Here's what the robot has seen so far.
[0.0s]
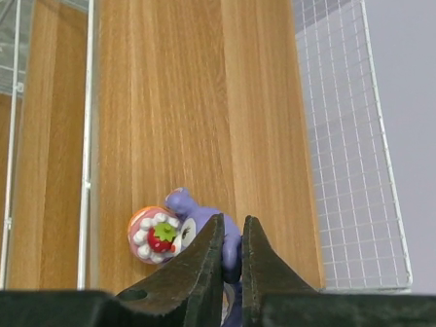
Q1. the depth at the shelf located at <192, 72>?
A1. Looks like 256 millimeters.

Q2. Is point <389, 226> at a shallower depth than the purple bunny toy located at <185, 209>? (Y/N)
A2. N.

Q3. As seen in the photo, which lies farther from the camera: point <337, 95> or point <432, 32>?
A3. It would be point <337, 95>.

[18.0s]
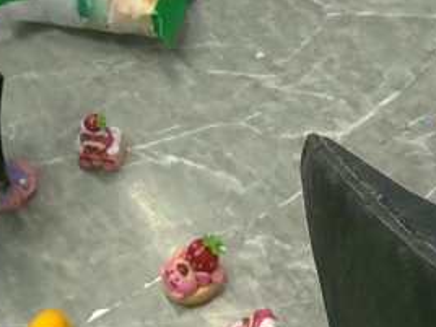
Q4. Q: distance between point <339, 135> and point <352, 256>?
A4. Close to 641 millimeters.

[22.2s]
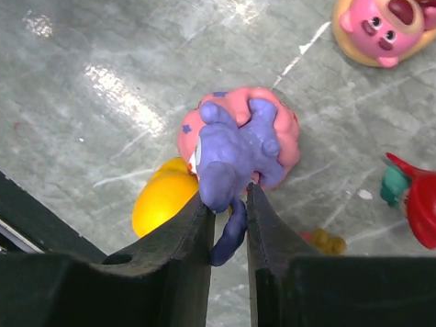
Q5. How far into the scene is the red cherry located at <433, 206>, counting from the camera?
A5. The depth is 161 millimeters.

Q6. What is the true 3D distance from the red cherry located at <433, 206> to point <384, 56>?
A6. About 74 millimeters apart.

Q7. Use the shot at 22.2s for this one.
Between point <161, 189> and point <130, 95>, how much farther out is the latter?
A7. Close to 36 millimeters.

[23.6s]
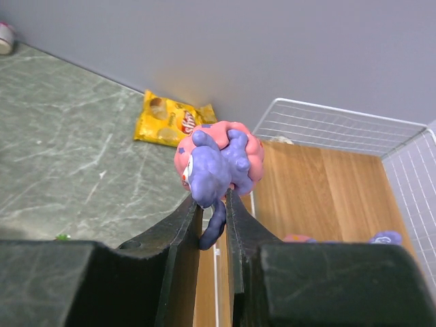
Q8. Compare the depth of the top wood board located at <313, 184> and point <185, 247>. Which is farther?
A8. The farther one is the top wood board located at <313, 184>.

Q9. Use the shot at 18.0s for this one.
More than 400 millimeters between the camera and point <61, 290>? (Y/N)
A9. Y.

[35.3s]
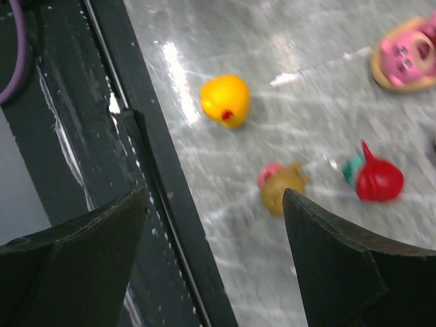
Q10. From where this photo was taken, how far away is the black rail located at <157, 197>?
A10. Approximately 266 millimeters.

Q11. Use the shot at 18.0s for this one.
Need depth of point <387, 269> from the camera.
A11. Around 95 millimeters.

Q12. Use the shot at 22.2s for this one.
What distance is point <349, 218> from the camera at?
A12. 214 millimeters or so.

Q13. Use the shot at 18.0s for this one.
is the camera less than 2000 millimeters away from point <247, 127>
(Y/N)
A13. Y.

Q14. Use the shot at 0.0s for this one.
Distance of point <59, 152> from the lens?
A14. It's about 355 millimeters away.

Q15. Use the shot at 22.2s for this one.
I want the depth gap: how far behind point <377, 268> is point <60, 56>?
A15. Depth difference is 172 millimeters.

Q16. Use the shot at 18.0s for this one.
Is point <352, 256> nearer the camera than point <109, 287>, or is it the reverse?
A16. Point <352, 256> is nearer.

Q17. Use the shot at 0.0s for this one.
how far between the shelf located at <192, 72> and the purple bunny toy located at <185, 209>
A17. Straight line: 111 millimeters.

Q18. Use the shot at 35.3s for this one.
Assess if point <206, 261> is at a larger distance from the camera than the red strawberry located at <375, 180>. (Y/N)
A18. Y.

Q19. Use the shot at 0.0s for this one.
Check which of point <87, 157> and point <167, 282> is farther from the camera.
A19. Point <87, 157>, it's more distant.

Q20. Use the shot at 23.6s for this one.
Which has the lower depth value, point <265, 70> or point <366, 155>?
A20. Point <366, 155> sits closer.

